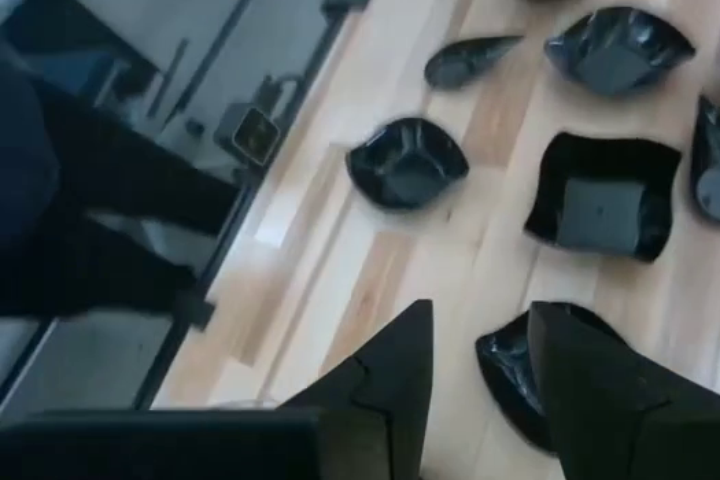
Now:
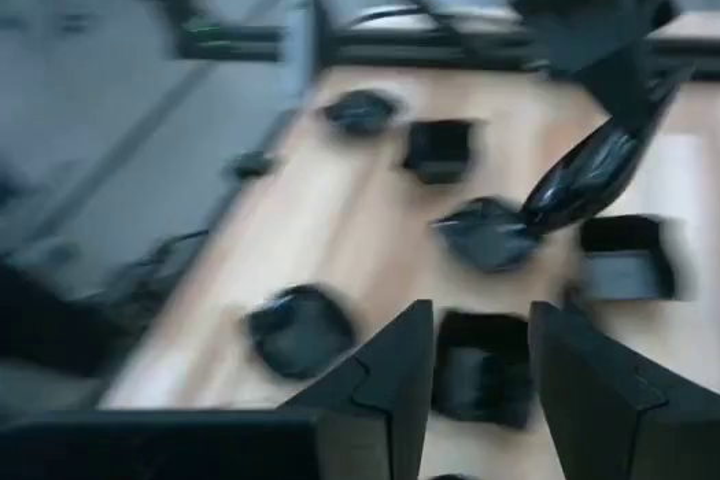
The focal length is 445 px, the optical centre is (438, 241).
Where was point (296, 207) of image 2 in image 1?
[394, 40]
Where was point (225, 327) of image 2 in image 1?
[333, 161]
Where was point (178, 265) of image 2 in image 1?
[285, 107]
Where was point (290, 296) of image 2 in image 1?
[392, 129]
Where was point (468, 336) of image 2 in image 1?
[586, 167]
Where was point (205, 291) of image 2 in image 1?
[311, 131]
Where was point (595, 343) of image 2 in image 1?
on the gripper
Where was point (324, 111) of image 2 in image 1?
out of view
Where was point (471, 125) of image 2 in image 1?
out of view
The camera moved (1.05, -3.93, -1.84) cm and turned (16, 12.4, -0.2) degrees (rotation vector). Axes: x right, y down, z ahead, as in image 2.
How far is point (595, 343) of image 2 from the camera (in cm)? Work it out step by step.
Same point in image 1: it moves with the camera, so can't triangulate
Depth ≈ 8.1 cm
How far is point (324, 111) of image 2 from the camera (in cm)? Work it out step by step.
Same point in image 1: out of view, so can't triangulate
Depth ≈ 57.5 cm
